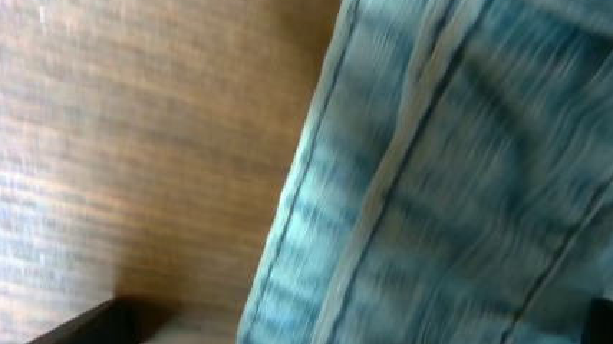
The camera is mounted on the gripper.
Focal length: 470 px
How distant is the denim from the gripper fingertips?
Roughly 5.5 cm
